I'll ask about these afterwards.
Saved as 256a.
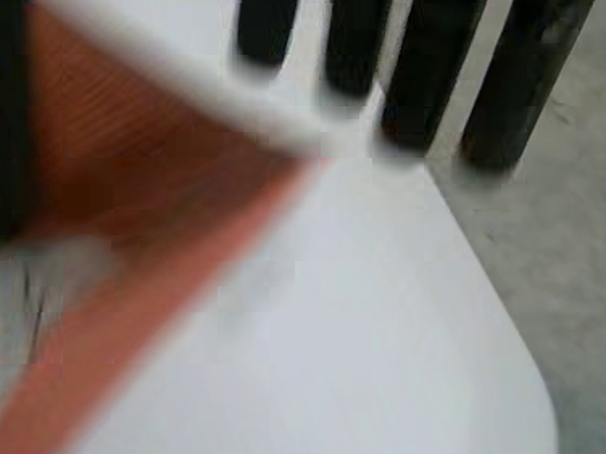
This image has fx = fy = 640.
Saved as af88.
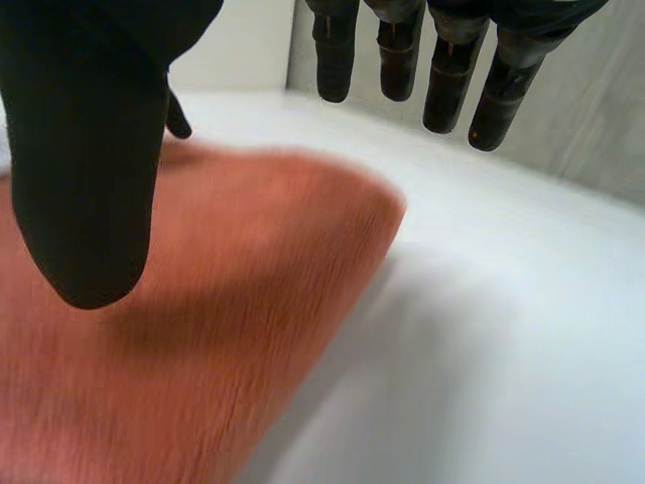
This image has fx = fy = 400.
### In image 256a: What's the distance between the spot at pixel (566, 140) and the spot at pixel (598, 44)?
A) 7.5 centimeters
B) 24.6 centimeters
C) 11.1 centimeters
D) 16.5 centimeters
A

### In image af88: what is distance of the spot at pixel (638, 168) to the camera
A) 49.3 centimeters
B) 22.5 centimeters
A

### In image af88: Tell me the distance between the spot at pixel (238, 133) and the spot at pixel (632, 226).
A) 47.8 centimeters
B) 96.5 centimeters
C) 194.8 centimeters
A

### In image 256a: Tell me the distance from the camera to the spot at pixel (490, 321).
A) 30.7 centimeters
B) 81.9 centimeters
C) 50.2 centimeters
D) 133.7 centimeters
C

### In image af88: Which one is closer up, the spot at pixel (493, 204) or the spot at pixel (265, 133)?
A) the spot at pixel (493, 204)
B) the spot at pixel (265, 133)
A

